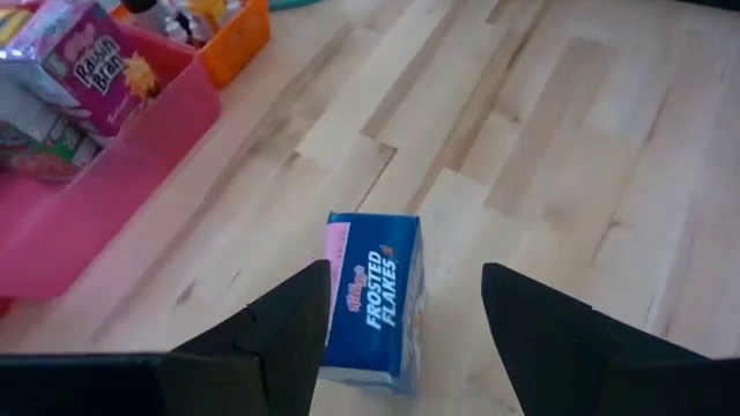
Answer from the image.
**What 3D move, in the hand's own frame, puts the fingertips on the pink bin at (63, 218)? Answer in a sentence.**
Move the gripper 249 millimeters left, 47 millimeters down and 168 millimeters forward.

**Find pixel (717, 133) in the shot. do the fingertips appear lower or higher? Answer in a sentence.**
The fingertips are lower in the shot.

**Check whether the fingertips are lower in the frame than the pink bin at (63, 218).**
Yes.

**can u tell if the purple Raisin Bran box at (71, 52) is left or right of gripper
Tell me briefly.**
Hmm, left.

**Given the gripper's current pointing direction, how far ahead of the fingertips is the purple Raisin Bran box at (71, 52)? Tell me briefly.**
About 208 millimeters along the axis.

